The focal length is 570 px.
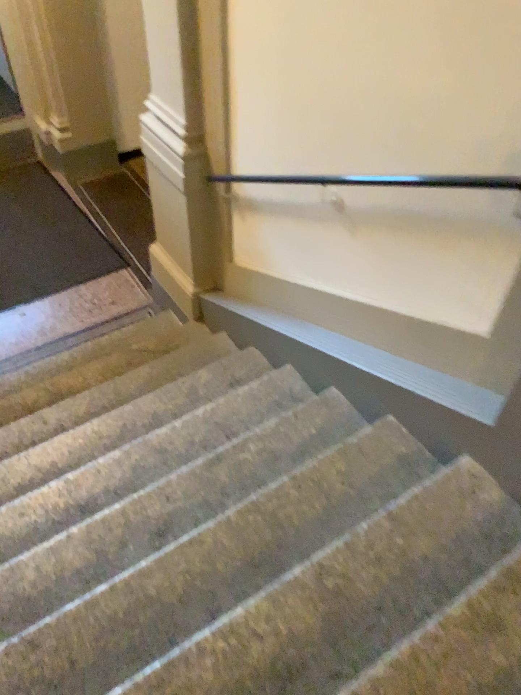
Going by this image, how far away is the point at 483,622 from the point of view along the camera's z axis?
1.41 m

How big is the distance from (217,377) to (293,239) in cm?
81

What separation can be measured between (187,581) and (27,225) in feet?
13.0

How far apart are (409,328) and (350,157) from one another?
2.20 feet

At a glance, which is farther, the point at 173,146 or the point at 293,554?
the point at 173,146

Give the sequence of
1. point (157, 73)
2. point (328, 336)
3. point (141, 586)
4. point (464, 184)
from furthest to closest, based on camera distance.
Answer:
point (157, 73) → point (328, 336) → point (141, 586) → point (464, 184)

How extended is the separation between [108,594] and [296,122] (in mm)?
1847

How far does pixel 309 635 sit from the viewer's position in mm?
1509

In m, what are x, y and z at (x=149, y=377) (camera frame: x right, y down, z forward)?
(-0.61, 0.21, 3.18)

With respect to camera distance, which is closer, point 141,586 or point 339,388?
point 141,586

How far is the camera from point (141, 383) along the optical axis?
3.13 m

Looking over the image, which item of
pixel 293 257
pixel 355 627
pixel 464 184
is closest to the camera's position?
pixel 355 627

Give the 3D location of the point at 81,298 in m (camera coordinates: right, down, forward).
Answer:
(-1.32, -0.31, 4.24)

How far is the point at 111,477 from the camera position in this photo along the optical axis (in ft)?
7.69

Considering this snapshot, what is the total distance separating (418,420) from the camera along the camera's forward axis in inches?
82.3

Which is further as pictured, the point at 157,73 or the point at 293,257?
the point at 157,73

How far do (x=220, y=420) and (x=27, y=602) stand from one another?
1047 millimetres

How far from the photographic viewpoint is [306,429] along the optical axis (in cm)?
239

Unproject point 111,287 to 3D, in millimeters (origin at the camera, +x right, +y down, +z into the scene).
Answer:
(-1125, -397, 4340)

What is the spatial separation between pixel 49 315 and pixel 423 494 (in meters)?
3.12

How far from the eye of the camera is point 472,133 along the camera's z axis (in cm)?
161

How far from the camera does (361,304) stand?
2369 millimetres

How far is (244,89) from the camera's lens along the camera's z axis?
2.53 metres
